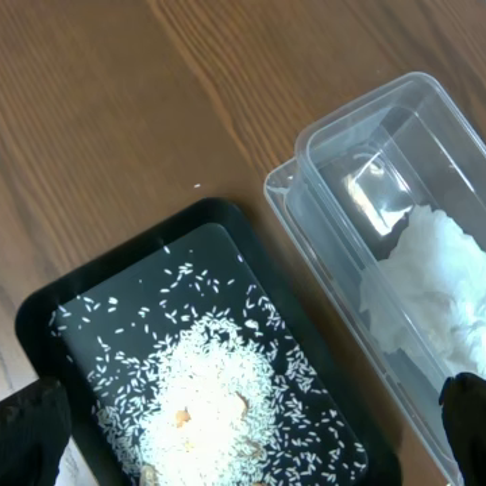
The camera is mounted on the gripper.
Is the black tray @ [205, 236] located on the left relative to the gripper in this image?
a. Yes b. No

a.

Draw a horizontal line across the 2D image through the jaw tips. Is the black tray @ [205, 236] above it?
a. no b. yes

b.

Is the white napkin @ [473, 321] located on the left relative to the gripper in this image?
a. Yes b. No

b.

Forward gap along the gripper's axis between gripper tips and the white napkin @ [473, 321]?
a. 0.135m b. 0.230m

b.

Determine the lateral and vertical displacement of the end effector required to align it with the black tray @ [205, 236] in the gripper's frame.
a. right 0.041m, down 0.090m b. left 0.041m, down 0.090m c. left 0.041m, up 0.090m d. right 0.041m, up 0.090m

b.

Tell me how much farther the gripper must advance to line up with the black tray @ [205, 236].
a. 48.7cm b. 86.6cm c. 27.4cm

c.

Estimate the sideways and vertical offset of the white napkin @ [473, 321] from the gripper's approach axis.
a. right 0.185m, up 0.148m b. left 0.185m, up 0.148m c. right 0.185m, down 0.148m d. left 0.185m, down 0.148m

c.

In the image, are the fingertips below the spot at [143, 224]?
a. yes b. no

a.

